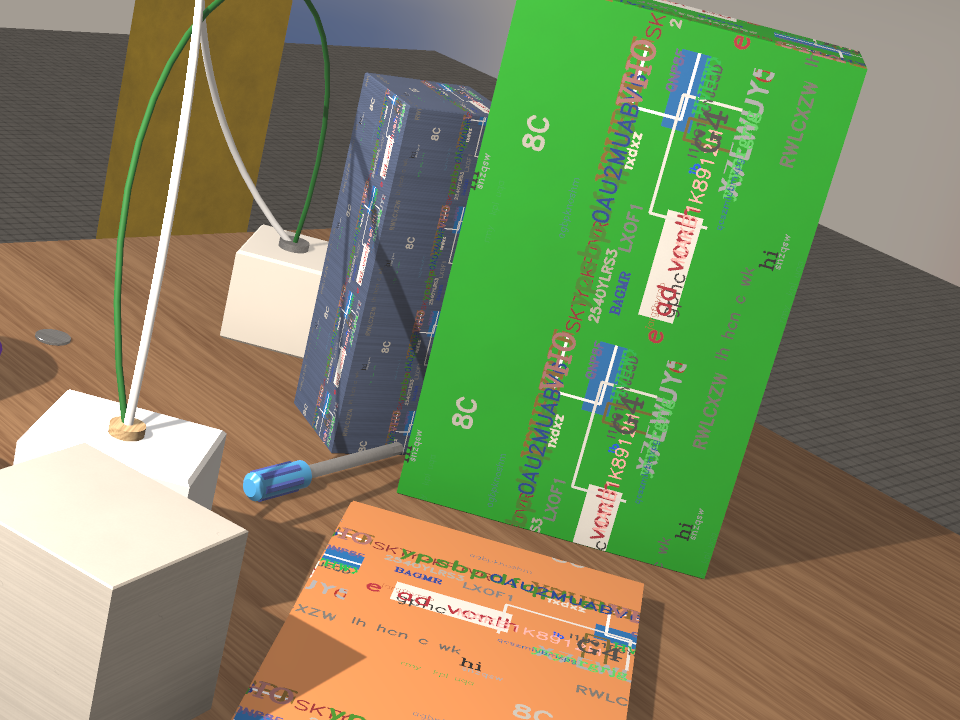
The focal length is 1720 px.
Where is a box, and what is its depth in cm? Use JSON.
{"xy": [626, 272], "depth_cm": 94.5}
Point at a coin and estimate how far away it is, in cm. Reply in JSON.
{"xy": [53, 337], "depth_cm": 109.7}
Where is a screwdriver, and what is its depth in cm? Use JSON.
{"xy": [303, 473], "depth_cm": 97.2}
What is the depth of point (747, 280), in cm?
93.7
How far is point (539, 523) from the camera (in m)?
1.001
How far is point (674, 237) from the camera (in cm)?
93.5
